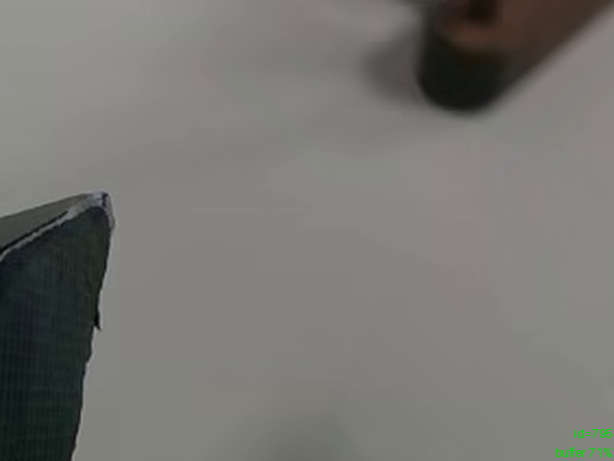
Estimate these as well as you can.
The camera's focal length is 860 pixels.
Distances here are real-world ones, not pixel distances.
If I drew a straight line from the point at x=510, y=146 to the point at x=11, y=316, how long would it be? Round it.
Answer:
0.14 meters
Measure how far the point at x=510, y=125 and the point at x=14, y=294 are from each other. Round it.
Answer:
0.14 meters
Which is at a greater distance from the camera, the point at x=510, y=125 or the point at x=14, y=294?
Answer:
the point at x=510, y=125
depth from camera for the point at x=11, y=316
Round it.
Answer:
0.08 meters
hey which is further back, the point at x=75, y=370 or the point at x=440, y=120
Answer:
the point at x=440, y=120
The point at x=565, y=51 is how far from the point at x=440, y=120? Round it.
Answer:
0.04 meters
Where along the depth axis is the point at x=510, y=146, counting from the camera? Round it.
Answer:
0.19 meters
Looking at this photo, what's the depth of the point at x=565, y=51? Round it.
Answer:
0.21 meters
